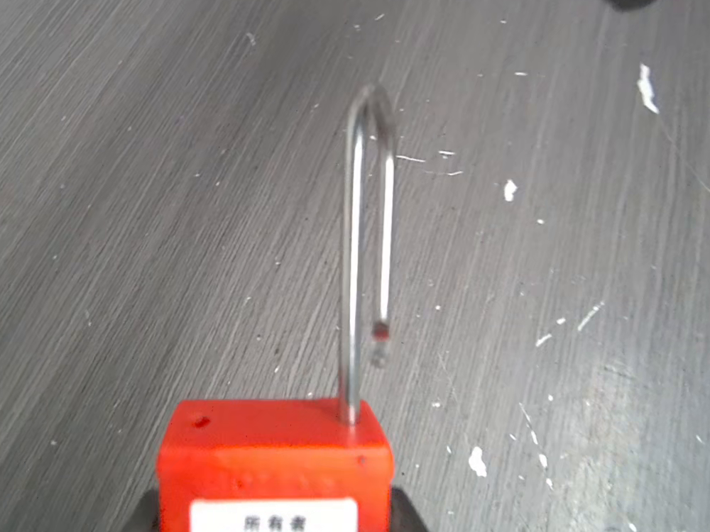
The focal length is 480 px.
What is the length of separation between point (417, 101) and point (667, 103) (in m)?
0.14

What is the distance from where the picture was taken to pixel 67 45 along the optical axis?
30.7 cm

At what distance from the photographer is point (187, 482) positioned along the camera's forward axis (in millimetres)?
75

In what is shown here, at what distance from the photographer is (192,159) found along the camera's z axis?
0.913 ft

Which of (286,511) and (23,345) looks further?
(23,345)

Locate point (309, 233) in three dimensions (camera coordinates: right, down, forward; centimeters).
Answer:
(-2.7, -1.7, 26.6)

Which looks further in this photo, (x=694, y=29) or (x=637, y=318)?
(x=694, y=29)

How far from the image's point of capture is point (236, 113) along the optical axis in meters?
0.29

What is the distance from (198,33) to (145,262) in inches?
6.60

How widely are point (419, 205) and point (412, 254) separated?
2.9 cm

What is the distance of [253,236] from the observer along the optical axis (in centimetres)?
26.2

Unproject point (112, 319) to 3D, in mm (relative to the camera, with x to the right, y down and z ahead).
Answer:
(-129, 27, 236)

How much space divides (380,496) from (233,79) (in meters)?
0.28

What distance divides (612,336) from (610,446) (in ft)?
0.16

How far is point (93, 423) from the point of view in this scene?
0.22 meters

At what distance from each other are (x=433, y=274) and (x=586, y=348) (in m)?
0.08

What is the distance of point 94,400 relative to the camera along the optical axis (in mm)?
220

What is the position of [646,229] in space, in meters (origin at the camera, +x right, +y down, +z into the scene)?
(0.150, -0.019, 0.284)

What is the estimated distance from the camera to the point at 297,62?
1.027ft

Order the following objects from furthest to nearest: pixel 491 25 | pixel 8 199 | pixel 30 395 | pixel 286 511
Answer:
1. pixel 491 25
2. pixel 8 199
3. pixel 30 395
4. pixel 286 511

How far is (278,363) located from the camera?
0.24m

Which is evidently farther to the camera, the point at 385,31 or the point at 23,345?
the point at 385,31

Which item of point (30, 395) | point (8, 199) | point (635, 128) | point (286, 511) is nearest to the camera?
point (286, 511)
